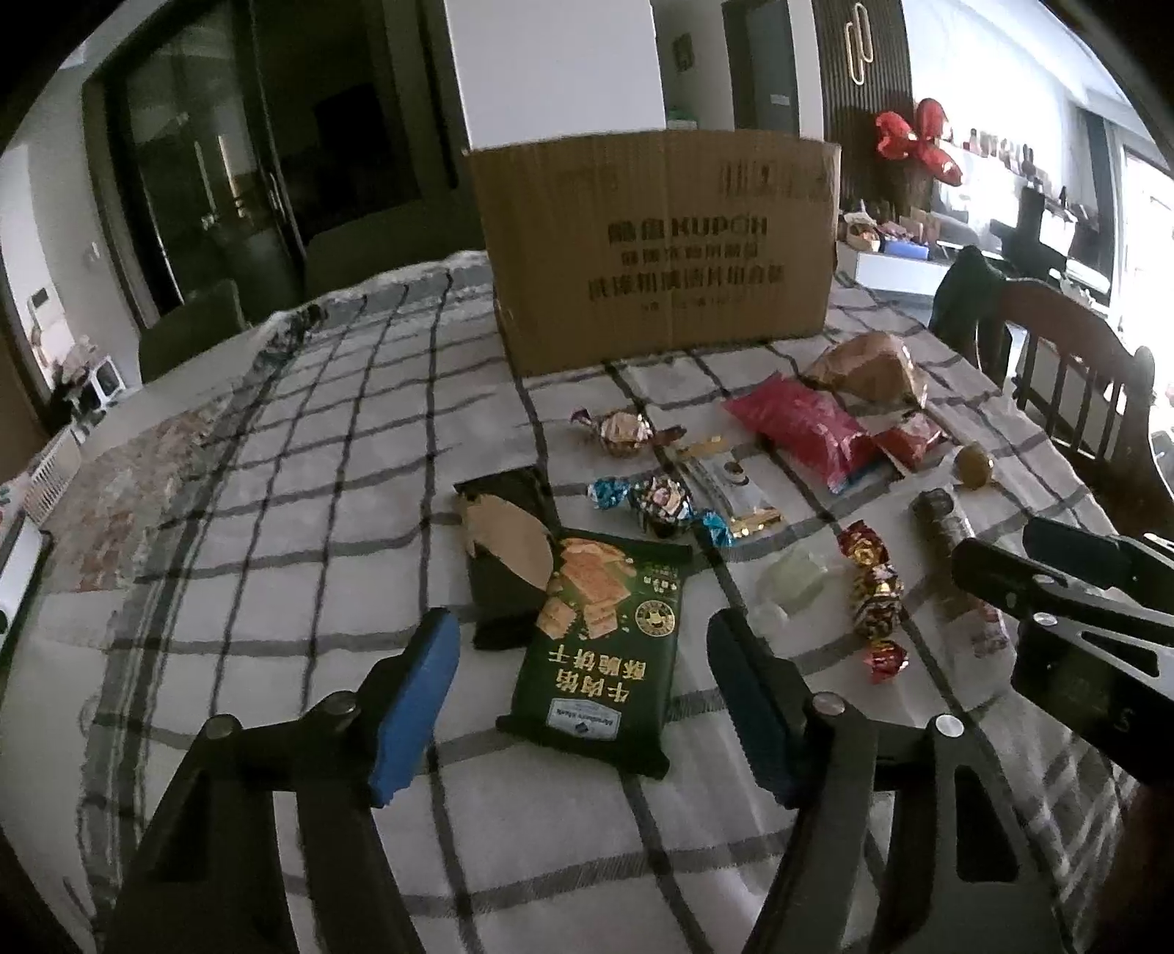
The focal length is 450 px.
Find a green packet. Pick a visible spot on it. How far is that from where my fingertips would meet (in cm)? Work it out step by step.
Where the fingertips would meet: pixel (581, 616), depth ≈ 13.1 cm
Green packet: pixel (602, 646), depth ≈ 13.5 cm
Forward = object depth - fingertip depth = 13.5 - 13.1 = 0.4 cm
Right of the fingertips ≈ 0.7 cm
Down from the fingertips ≈ 1.1 cm
Total distance = √(forward² + right² + down²) = √(0.4² + 0.7² + 1.1²) = 1.4 cm
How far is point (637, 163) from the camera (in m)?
0.192
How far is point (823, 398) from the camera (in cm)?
20.7
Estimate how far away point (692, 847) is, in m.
0.098
